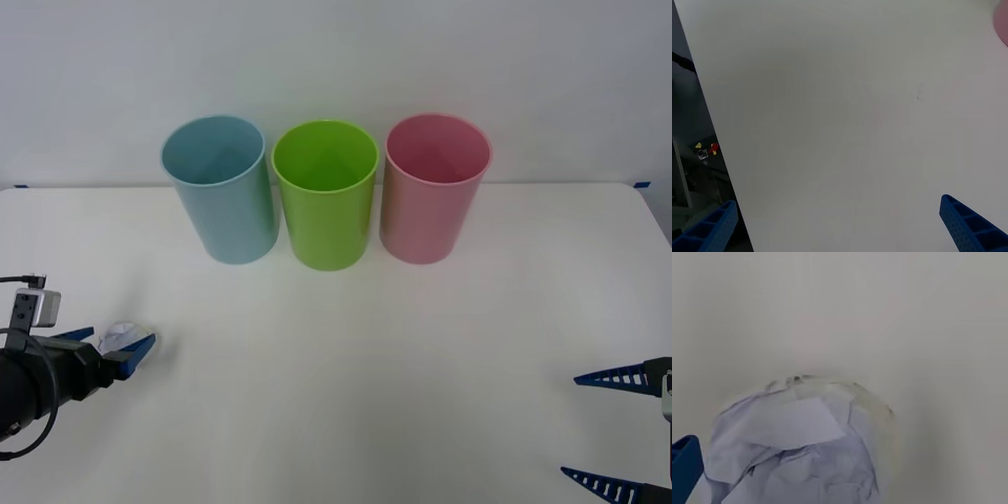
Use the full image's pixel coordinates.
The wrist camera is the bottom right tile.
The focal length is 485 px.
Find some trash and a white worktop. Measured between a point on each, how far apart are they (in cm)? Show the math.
Trash: at (796, 478), depth ≈ 15.5 cm
White worktop: at (963, 306), depth ≈ 27.0 cm
Difference in the image plane ≈ 9.1 cm
Depth difference = 27.0 - 15.5 = 11.5 cm
Distance = √(difference in the image plane² + depth difference²) = √(9.1² + 11.5²) = 14.7 cm
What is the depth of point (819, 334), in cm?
24.9
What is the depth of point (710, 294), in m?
0.253
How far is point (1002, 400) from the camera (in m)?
0.244
